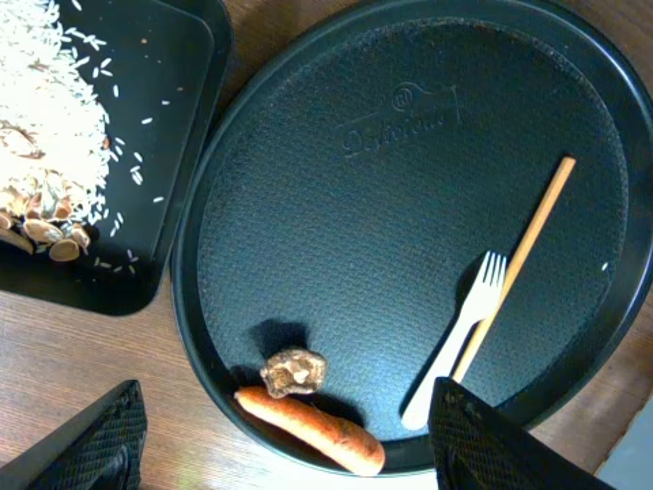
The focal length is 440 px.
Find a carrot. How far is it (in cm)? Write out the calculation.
Location: (331, 433)
Edges: (303, 440), (320, 411)
Size in pixels = √((320 - 303)² + (440 - 411)²) = 34 px
Physical size ≈ 2.5 cm
Depth = focal length × physical size / size in pixels = 440 × 2.5 / 34 = 32.4 cm
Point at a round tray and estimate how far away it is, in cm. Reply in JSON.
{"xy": [396, 134], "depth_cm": 29.2}
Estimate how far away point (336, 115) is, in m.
0.28
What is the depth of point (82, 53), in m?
0.25
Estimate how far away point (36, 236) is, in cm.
27.2
